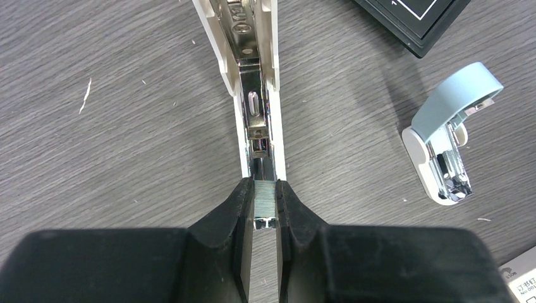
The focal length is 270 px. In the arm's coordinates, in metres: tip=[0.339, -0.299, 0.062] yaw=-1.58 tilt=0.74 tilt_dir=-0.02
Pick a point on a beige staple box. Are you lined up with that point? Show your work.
Beige staple box: at (518, 271)
Spot straight below the gripper: (263, 182)
Gap right in the picture ≈ 0.182 m
Gap up in the picture ≈ -0.072 m
Picture right, in the arm's axes = (cos(yaw), sin(yaw)) = (cos(-1.58), sin(-1.58)) = (-0.009, -1.000)
Picture up, in the arm's axes = (-sin(yaw), cos(yaw)) = (1.000, -0.009)
Move = gap right × picture right + gap up × picture up = 0.182 × (-0.009, -1.000) + (-0.072) × (1.000, -0.009) = (-0.074, -0.181) m
New position = tip + move = (0.339, -0.299) + (-0.074, -0.181) = (0.265, -0.480) m
Distance to move = √((-0.074)² + (-0.181)²) = 0.196 m
Lined up (within 0.02 m)? 0.196 ≥ 0.02, so no
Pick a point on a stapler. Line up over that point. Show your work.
Stapler: at (434, 130)
Spot straight below the gripper: (263, 182)
Gap right in the picture ≈ 0.092 m
Gap up in the picture ≈ 0.030 m
Picture right, in the arm's axes = (cos(yaw), sin(yaw)) = (cos(-1.58), sin(-1.58)) = (-0.009, -1.000)
Picture up, in the arm's axes = (-sin(yaw), cos(yaw)) = (1.000, -0.009)
Move = gap right × picture right + gap up × picture up = 0.092 × (-0.009, -1.000) + 0.030 × (1.000, -0.009) = (0.029, -0.092) m
New position = tip + move = (0.339, -0.299) + (0.029, -0.092) = (0.368, -0.391) m
Distance to move = √(0.029² + (-0.092)²) = 0.096 m
Lined up already (within 0.02 m)? 0.096 ≥ 0.02, so no
